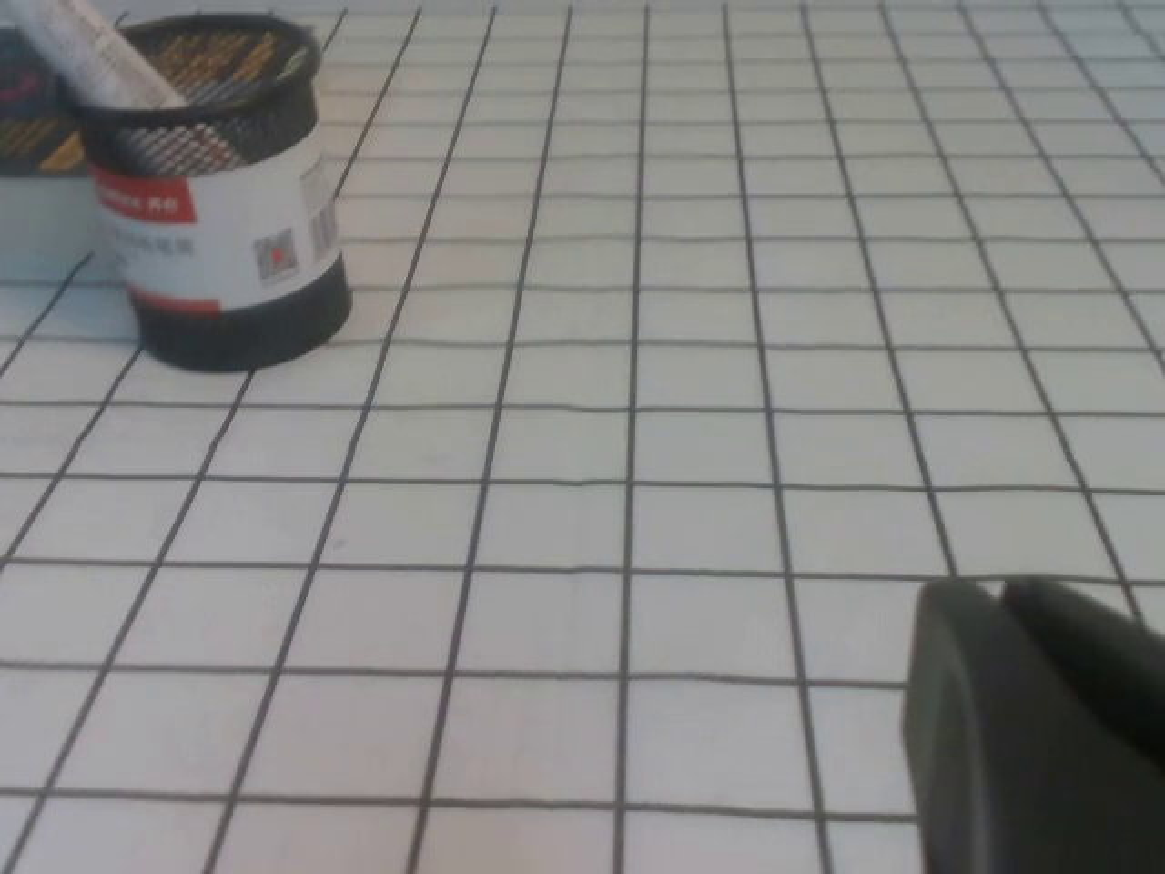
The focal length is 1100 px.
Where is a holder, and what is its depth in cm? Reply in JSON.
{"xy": [215, 182], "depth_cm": 37.3}
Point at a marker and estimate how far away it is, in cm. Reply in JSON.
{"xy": [101, 51], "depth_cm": 38.0}
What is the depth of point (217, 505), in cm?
36.0
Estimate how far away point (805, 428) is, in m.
0.38
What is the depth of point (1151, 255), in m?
0.46
